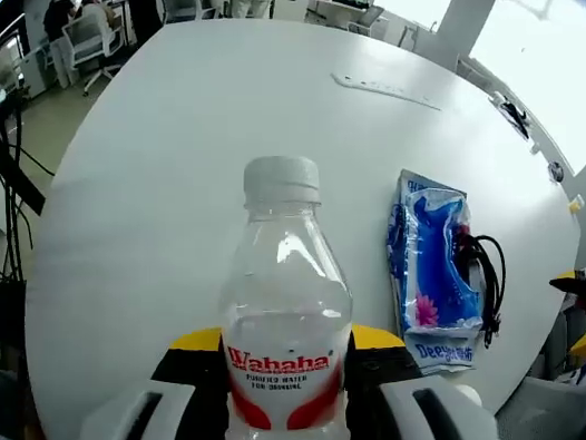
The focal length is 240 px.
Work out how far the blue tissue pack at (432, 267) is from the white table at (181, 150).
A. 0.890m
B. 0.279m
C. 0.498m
B
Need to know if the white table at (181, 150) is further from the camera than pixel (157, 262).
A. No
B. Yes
B
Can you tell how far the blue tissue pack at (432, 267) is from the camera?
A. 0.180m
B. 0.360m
A
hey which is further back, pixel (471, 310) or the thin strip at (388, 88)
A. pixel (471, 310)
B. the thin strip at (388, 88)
B
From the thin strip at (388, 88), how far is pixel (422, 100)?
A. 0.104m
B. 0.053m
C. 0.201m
A
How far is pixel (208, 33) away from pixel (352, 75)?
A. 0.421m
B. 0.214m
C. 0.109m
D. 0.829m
A
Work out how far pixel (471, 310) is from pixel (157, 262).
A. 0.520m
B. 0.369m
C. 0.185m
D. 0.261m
D
